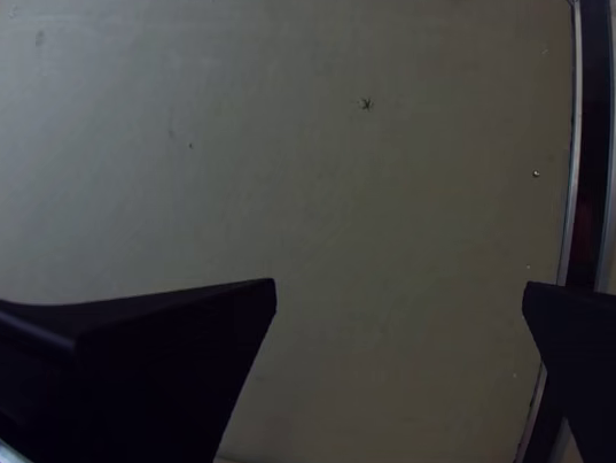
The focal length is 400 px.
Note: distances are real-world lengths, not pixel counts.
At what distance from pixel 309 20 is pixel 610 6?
0.61 m

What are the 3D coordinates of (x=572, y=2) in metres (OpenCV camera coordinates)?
(0.503, -0.454, 0.550)

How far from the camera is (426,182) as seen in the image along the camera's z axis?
607mm

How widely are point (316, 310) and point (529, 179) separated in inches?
16.50

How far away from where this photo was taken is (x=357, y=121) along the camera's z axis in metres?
0.62

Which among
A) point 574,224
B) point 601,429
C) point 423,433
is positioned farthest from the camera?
point 423,433

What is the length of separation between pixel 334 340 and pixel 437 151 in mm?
354

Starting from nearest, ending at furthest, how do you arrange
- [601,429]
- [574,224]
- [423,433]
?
1. [601,429]
2. [574,224]
3. [423,433]

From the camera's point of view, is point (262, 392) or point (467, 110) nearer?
point (467, 110)

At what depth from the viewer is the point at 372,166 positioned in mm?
617

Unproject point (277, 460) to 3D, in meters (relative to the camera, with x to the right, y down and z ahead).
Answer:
(-0.081, 0.427, 0.654)

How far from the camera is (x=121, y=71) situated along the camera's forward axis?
67.2 cm

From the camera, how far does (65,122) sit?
0.69 meters

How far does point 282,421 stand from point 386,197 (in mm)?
434

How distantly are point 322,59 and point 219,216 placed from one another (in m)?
0.31

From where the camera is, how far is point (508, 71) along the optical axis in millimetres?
580

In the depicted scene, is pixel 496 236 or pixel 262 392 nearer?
pixel 496 236

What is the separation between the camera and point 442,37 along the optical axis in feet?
1.95

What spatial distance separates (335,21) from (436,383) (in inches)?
25.58

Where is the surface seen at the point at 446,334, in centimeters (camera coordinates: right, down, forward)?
(22.2, 17.6, 61.0)

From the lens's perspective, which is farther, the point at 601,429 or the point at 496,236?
the point at 496,236

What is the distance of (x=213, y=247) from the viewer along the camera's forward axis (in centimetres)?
65.7

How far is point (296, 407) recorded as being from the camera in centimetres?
64.6
